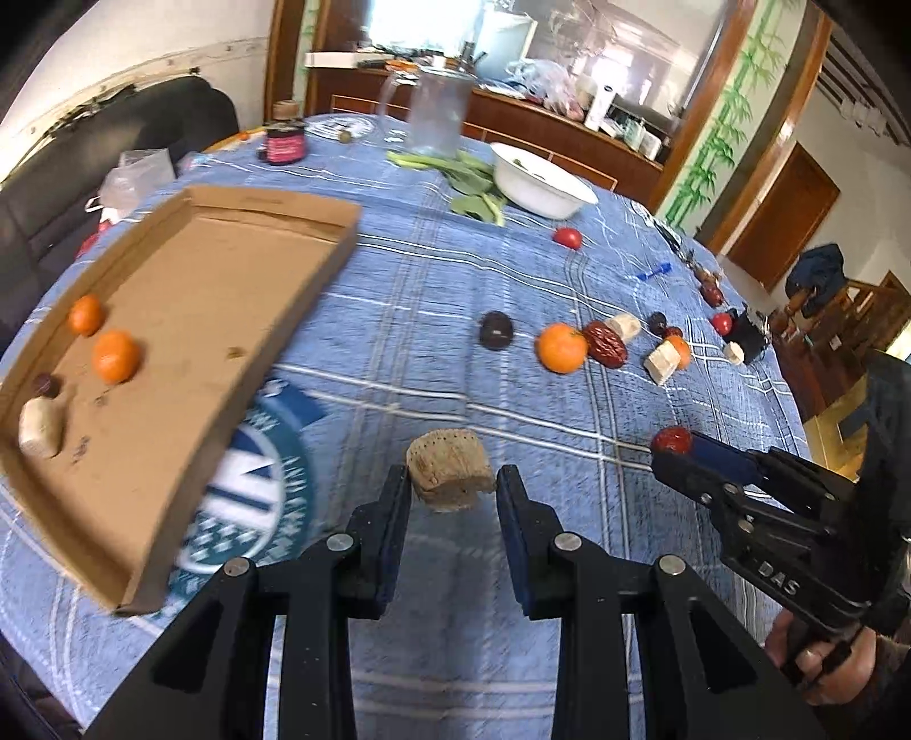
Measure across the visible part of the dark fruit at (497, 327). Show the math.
Physical span ≈ 2.6 cm
Edges: (493, 349), (500, 312)
Span in pixels = √((500 - 493)² + (349 - 312)²) = 38 px
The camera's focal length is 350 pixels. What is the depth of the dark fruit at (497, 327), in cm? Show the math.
Distance from the camera = focal length × physical span / span in pixels = 350 × 2.6 / 38 = 23.9 cm
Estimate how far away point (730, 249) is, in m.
3.202
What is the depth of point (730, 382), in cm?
29.6
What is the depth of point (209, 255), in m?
0.229
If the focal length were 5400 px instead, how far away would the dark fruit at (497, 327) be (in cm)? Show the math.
Distance from the camera = focal length × physical span / span in pixels = 5400 × 2.6 / 38 = 369.5 cm
